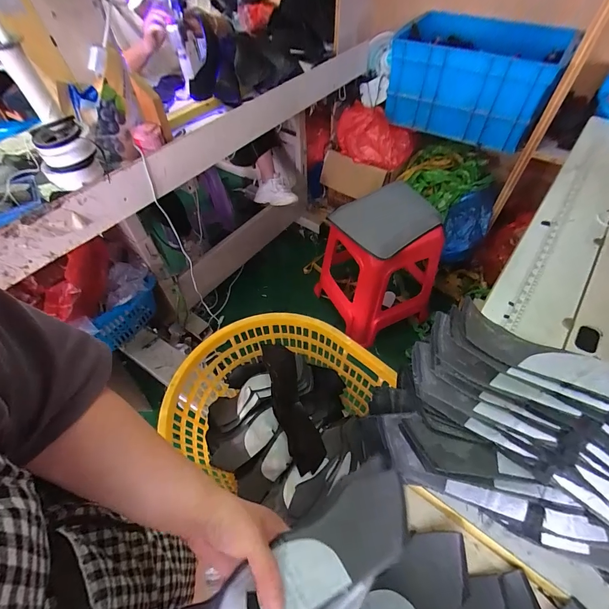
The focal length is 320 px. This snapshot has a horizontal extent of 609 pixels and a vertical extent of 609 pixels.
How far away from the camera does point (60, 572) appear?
0.874 feet

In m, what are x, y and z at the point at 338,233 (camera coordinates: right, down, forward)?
(0.132, -0.273, 1.257)

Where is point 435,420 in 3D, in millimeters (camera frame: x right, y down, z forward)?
(153, 135, 377)

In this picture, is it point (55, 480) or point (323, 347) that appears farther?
point (323, 347)

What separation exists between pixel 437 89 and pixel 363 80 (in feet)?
1.064

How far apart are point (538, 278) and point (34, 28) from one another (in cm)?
129.7

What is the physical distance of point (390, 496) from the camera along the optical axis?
0.329 meters

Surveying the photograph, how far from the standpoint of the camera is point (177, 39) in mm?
1313

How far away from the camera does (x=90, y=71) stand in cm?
92.0

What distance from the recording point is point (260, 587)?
285 millimetres

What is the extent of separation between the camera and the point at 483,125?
107.0cm

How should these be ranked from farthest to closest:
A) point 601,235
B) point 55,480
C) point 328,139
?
point 328,139
point 601,235
point 55,480

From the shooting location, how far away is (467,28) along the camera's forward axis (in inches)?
42.21

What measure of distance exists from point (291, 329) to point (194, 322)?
0.669 meters

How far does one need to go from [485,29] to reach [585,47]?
0.330m

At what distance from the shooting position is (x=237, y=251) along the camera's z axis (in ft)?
5.263

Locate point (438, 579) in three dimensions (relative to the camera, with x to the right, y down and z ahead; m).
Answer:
(0.156, 0.320, 0.378)

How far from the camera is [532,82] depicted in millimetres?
892

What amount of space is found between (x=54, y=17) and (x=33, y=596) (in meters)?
1.220

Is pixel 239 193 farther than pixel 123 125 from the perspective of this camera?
Yes

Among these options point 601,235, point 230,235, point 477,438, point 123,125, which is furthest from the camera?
point 230,235

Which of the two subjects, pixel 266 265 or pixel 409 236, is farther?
pixel 266 265

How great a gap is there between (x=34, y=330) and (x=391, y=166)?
1.437 metres
